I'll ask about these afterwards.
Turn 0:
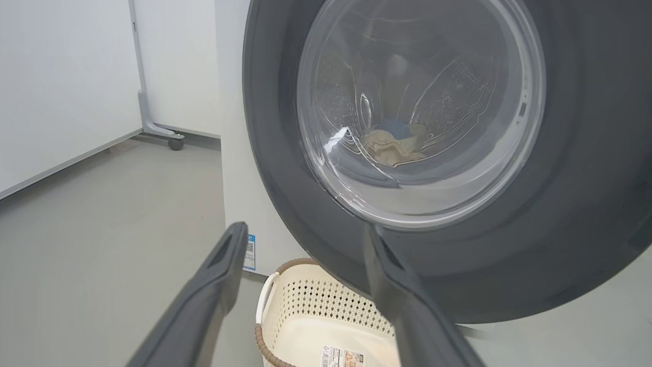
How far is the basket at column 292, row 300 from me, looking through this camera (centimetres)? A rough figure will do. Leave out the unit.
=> 59
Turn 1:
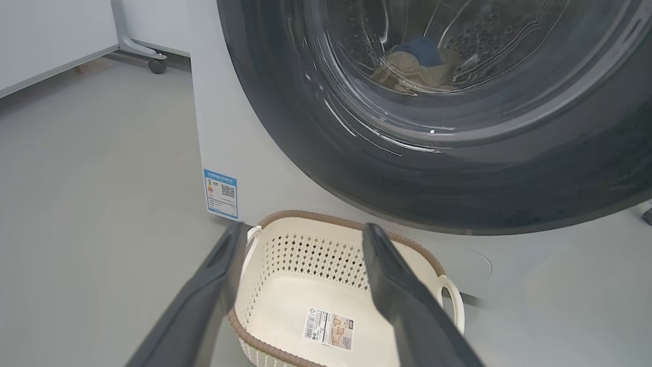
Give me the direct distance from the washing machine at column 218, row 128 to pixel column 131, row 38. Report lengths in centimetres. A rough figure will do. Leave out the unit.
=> 91
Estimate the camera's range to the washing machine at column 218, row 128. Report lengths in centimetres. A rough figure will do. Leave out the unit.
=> 45
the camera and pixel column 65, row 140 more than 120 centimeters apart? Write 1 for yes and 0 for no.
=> 0
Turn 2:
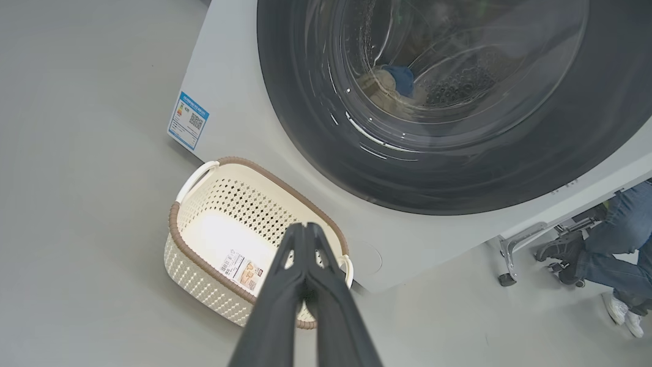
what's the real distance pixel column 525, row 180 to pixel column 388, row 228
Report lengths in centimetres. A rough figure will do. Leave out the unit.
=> 23
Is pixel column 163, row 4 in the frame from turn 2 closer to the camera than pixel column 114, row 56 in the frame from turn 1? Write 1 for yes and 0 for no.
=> 1
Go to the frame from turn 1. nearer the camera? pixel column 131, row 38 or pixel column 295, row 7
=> pixel column 295, row 7
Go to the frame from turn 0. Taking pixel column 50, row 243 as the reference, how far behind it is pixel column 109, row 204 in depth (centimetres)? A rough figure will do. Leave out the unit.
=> 17
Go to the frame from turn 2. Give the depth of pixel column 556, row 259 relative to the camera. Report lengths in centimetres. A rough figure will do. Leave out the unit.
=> 169
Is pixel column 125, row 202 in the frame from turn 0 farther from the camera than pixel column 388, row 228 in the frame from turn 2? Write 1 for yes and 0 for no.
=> 1
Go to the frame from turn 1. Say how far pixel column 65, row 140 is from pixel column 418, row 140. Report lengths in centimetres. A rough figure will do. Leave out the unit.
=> 84
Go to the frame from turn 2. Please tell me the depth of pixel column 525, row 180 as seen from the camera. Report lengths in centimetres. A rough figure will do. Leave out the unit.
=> 41
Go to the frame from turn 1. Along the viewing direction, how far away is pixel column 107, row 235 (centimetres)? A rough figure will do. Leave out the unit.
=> 53
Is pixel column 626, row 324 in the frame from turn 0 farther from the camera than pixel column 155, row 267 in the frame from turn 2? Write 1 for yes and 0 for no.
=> 1
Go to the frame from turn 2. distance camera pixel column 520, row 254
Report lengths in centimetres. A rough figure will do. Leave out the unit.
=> 150
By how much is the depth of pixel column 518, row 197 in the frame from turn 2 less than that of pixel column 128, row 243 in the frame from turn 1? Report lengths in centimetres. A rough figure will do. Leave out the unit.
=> 10
